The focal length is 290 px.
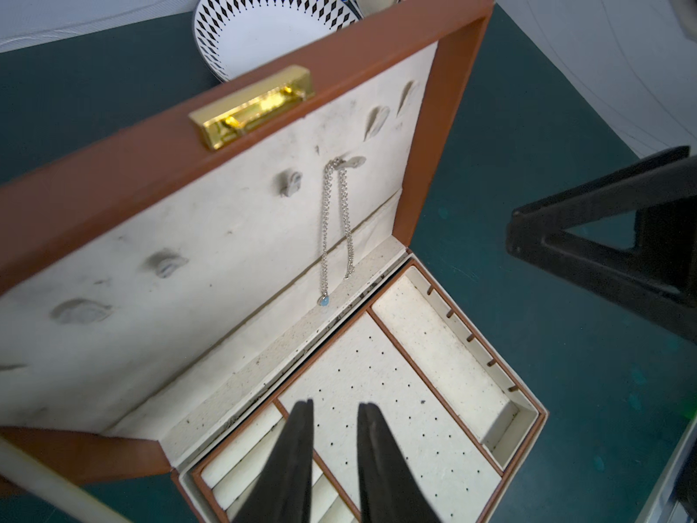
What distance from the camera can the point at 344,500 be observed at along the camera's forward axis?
19.2cm

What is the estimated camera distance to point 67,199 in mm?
61

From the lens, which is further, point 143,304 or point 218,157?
point 143,304

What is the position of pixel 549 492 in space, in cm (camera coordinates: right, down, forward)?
(18.8, 20.3, 28.8)

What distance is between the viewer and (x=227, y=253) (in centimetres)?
12.0

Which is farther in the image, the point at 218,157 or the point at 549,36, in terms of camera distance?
the point at 549,36

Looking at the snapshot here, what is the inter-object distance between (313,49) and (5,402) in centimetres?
14.3

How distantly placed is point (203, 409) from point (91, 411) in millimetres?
77

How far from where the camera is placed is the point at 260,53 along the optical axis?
14.06 inches

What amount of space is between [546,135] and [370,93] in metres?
0.448

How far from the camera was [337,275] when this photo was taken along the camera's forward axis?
8.65 inches

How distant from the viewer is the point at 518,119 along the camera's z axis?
444mm

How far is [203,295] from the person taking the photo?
12.6 centimetres

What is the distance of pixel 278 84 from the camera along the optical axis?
75mm

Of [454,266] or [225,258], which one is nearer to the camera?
[225,258]

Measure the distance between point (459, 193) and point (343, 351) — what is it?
253mm

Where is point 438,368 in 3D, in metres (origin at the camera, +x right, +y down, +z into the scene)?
(0.072, 0.082, 0.244)

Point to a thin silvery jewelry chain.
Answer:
(344,198)
